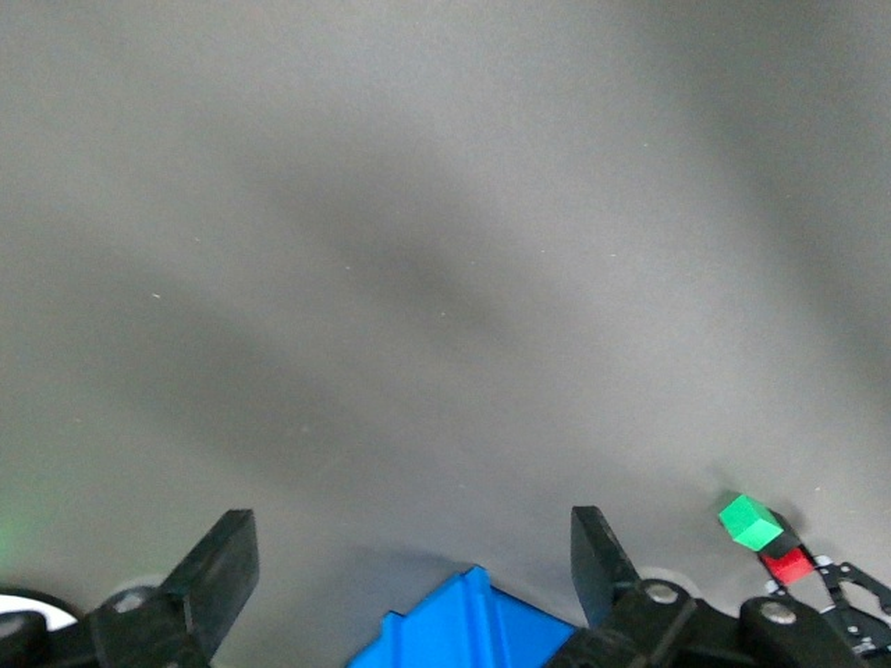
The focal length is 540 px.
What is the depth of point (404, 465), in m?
0.495
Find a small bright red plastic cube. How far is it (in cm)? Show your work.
Position in the image: (790, 567)
Endpoints: (772, 572), (803, 553)
Size in pixels = sqrt((803 - 772)**2 + (572 - 553)**2) = 36 px
Physical size ~ 3.6 cm
Distance from the camera = focal length * physical size / size in pixels = 540 * 3.6 / 36 = 54.0 cm
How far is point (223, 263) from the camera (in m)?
0.387
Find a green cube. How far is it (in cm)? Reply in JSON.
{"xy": [749, 522], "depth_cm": 53.0}
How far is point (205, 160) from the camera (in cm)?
35.1
